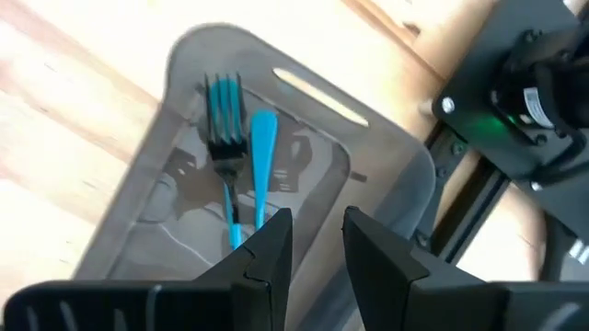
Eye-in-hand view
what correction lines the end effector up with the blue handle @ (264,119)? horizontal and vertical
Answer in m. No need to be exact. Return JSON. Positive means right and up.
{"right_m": -0.03, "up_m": 0.01}
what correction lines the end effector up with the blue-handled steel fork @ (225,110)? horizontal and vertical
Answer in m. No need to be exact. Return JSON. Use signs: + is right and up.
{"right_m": -0.05, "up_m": 0.02}
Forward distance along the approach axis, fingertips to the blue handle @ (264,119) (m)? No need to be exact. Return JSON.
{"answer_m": 0.11}
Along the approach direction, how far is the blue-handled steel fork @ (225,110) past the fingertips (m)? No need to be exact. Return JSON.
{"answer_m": 0.09}
